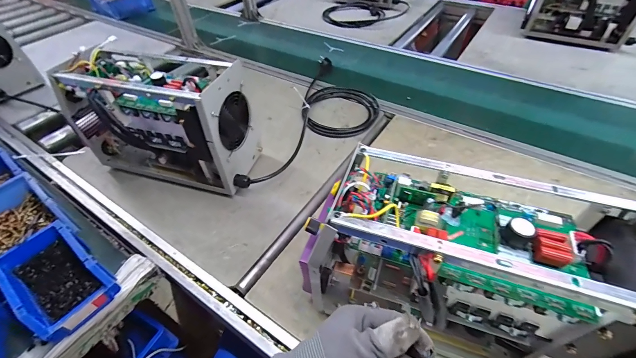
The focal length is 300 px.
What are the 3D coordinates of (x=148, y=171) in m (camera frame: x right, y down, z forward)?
(-0.389, -0.017, 0.686)

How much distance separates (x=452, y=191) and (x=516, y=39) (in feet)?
3.710

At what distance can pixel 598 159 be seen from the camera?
67.1cm

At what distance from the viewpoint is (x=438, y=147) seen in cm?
72.4

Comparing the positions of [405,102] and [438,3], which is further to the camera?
[438,3]

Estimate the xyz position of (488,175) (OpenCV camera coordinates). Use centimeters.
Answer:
(18.9, -0.4, 33.2)

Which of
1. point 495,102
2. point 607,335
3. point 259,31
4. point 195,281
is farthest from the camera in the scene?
point 259,31

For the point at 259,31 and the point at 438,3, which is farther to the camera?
the point at 438,3

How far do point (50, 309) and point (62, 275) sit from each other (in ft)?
0.182

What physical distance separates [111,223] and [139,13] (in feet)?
4.117

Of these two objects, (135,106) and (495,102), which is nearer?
(135,106)

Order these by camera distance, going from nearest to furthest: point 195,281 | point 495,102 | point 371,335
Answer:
point 371,335
point 195,281
point 495,102

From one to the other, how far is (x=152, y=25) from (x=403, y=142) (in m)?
1.407

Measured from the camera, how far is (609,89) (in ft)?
2.938

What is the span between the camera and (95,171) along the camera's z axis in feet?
2.372

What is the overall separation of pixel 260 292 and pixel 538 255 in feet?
1.274

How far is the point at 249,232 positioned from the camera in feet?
1.882

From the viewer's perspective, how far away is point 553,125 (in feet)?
2.307

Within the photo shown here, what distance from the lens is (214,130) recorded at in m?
0.513

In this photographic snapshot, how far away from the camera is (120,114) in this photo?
1.881 ft

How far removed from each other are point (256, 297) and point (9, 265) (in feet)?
1.241

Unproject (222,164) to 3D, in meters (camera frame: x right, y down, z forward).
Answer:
(-0.182, -0.027, 0.566)

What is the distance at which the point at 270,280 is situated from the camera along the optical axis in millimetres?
506
